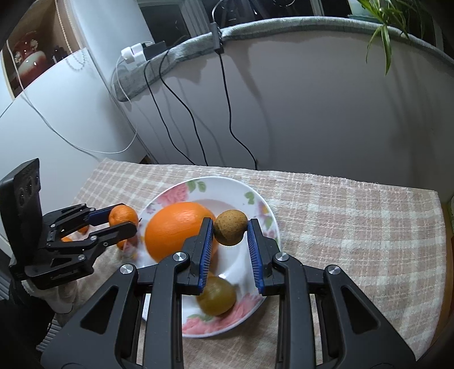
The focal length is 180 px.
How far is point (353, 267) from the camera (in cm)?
11.9
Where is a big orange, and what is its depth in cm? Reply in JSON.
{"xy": [176, 230], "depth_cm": 13.3}
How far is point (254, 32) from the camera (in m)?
0.219
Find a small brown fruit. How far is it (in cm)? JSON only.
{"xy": [229, 231], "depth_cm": 11.2}
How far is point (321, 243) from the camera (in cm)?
14.9
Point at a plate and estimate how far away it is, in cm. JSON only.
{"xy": [256, 204], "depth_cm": 16.9}
